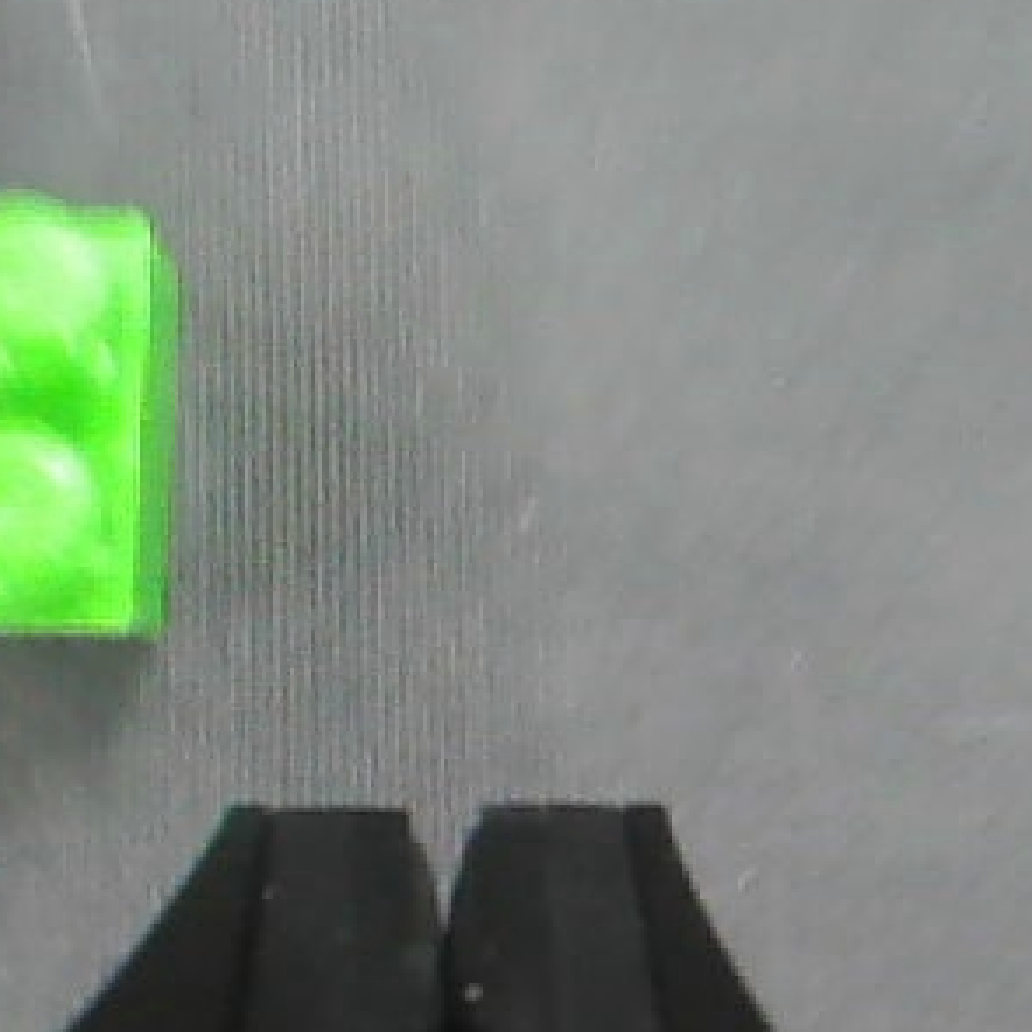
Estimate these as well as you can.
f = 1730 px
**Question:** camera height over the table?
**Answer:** 11.3 inches

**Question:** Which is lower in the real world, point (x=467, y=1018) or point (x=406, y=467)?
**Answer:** point (x=406, y=467)

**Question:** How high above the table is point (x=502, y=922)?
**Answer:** 7.4 inches

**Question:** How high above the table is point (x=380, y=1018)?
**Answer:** 7.7 inches

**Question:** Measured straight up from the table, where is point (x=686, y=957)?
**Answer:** 7.5 inches

